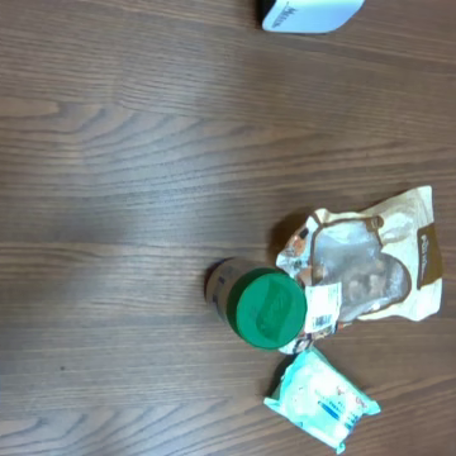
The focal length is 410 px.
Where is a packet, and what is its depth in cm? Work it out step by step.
Pixel: (323, 404)
Edge pixels: (300, 427), (344, 377)
Apparent size = √((344 - 300)² + (427 - 377)²) = 67 px
True size ≈ 7.0 cm
Distance from the camera = focal length · true size / apparent size = 410 · 7.0 / 67 = 42.8 cm
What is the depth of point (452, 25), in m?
0.475
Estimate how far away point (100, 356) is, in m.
0.384
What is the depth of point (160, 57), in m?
0.379
